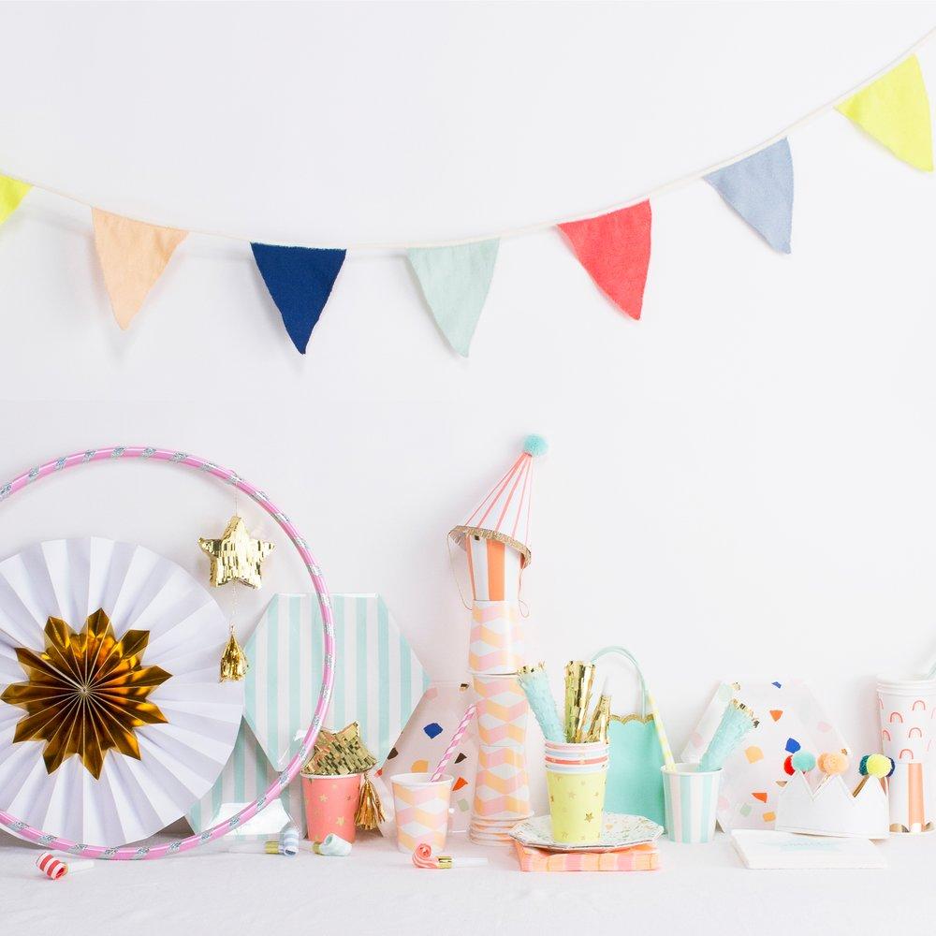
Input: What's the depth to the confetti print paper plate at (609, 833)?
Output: 177 centimeters
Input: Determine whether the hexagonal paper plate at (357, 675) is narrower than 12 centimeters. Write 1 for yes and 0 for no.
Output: 0
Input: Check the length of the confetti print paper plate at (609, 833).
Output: 17 centimeters
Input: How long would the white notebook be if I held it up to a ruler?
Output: 16 centimeters
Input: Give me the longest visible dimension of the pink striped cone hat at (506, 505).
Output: 16 centimeters
